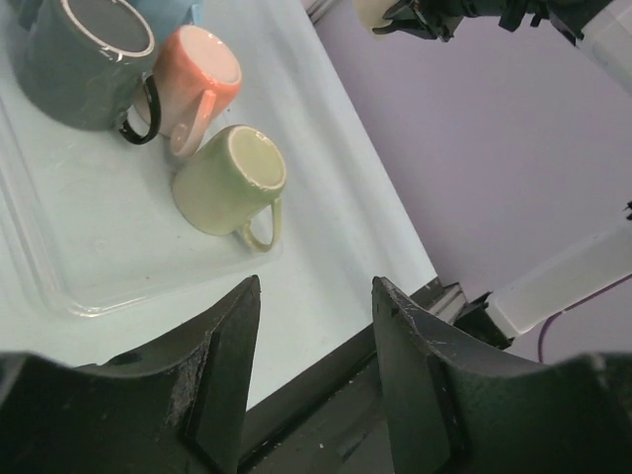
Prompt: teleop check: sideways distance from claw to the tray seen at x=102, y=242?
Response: 178 mm to the left

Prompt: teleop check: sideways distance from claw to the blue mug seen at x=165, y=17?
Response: 161 mm to the left

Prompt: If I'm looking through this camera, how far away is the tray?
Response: 318 mm

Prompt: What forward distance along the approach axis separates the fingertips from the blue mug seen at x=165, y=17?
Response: 360 mm

